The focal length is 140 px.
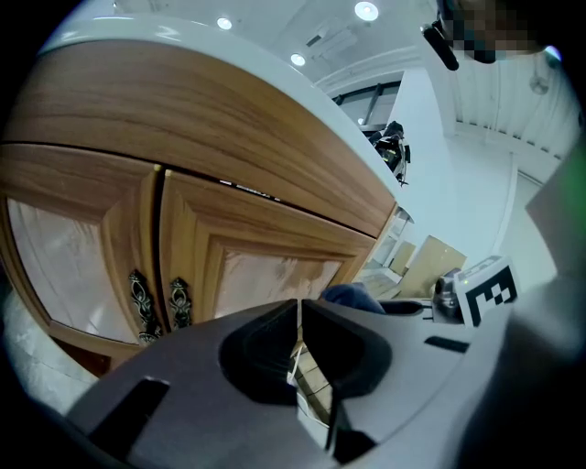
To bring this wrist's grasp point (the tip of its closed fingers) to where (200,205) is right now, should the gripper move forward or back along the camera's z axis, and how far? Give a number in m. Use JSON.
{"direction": "back", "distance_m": 0.032}

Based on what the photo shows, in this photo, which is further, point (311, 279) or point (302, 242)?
point (311, 279)

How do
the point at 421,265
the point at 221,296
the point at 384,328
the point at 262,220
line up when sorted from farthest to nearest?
the point at 421,265, the point at 221,296, the point at 262,220, the point at 384,328

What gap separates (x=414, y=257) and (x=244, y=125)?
89.84 inches

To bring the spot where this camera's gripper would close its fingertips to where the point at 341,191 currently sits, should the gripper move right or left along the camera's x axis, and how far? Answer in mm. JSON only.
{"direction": "right", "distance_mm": 39}

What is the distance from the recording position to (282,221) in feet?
0.37

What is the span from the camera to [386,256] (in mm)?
1711

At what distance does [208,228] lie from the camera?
0.09m

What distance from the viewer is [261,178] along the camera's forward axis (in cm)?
9.0

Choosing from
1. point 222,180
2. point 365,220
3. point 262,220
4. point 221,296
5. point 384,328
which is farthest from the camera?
point 365,220

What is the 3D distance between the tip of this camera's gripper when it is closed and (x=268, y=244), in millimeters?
55

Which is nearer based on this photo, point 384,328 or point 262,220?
point 384,328

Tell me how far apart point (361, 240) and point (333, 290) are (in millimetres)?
83

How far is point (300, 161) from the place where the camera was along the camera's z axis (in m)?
0.10

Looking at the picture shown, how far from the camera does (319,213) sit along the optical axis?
130mm

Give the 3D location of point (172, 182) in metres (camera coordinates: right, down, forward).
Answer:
(-0.072, -0.031, 0.064)

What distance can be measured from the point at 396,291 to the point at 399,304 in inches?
67.31

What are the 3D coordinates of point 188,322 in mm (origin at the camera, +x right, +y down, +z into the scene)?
(-111, 93, 108)

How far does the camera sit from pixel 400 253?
1.70m

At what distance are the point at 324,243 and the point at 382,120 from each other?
397.3cm

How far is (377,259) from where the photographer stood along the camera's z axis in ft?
5.60

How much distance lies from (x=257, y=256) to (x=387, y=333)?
0.361ft

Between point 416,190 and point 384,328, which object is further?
point 416,190

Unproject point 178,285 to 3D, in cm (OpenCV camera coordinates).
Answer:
(-9.5, 4.2, 8.9)

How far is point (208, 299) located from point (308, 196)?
135 mm

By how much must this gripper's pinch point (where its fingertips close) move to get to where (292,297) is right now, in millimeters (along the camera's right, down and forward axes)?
(-11, 37, 77)

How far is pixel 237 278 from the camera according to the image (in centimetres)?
12.6
